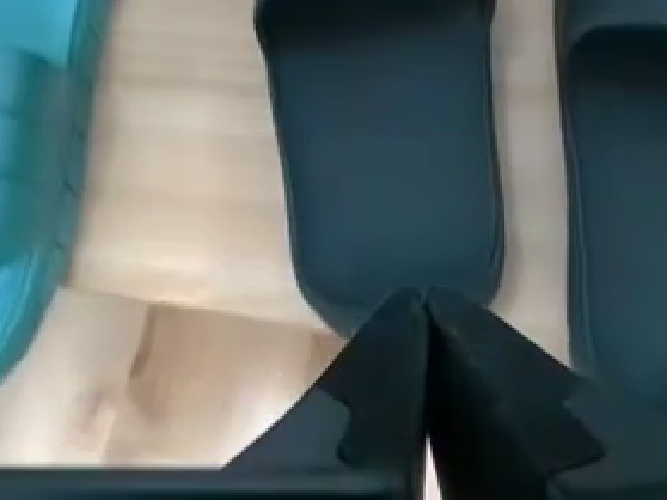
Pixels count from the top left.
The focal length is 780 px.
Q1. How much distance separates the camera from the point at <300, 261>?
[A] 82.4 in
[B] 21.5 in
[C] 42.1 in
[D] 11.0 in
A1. D

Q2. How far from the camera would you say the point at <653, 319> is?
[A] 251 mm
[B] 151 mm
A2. A

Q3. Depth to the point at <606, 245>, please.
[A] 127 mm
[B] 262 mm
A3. B

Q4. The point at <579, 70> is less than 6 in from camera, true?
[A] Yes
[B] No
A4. B

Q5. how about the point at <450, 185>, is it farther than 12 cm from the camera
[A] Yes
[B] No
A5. A

